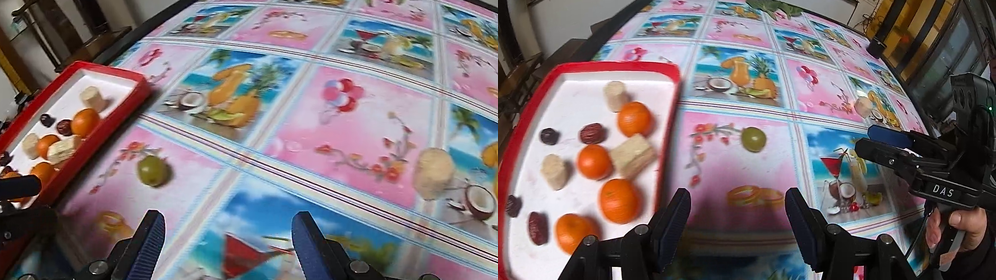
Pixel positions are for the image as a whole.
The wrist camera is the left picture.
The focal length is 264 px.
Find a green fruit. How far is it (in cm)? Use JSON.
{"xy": [153, 170], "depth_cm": 20.8}
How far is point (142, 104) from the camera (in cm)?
30.4
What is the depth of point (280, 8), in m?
0.39
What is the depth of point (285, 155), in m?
0.20
